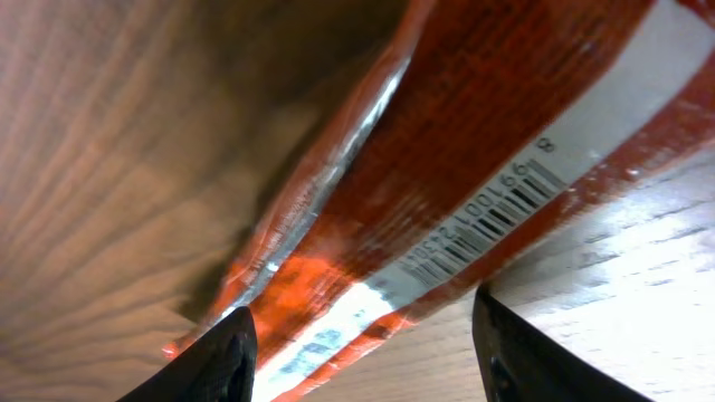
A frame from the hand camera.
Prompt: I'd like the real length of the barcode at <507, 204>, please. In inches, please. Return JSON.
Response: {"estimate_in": 1.5}

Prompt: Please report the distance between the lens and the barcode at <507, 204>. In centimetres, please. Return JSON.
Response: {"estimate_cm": 7.1}

